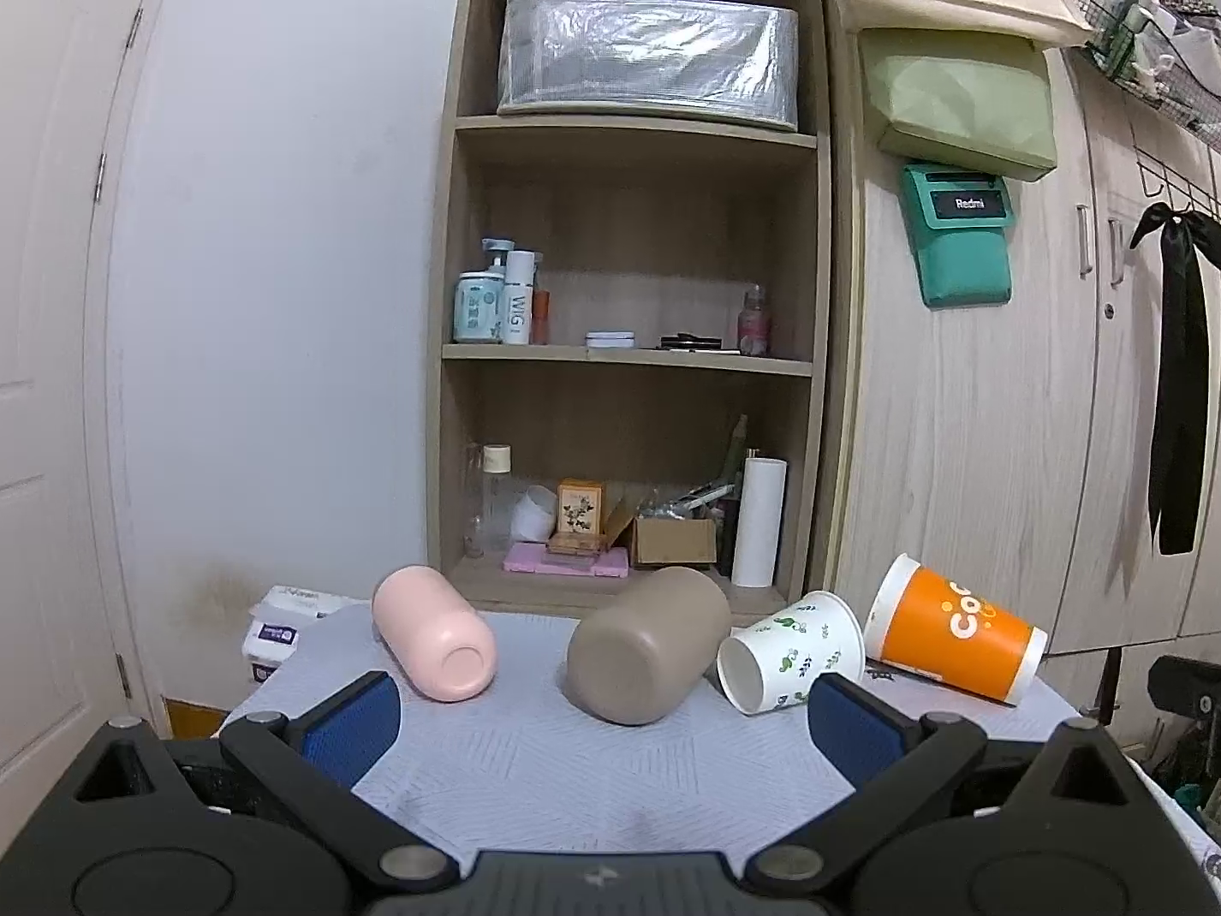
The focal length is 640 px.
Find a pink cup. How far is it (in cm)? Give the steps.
Pixel: (429, 627)
Opposite edges: (397, 659), (472, 608)
Apparent size = √((472 − 397)² + (659 − 608)²) = 91 px
Actual size ≈ 5.7 cm
Distance from the camera = focal length × actual size / apparent size = 640 × 5.7 / 91 = 40.1 cm
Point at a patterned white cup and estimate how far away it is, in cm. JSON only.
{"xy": [771, 663], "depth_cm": 37.4}
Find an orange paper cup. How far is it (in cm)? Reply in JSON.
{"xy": [933, 627], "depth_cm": 41.5}
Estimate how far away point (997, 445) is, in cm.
69.6
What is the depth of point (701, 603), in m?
0.41
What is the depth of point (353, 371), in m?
1.11
